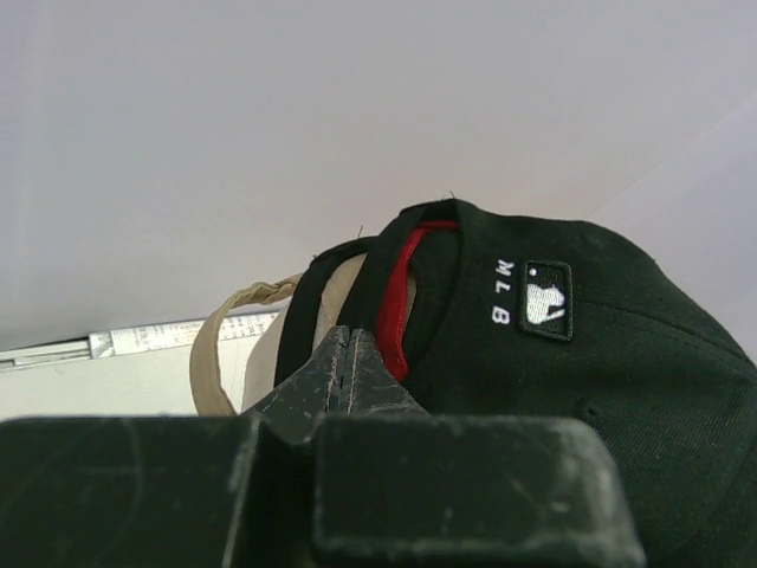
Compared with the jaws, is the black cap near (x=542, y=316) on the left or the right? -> right
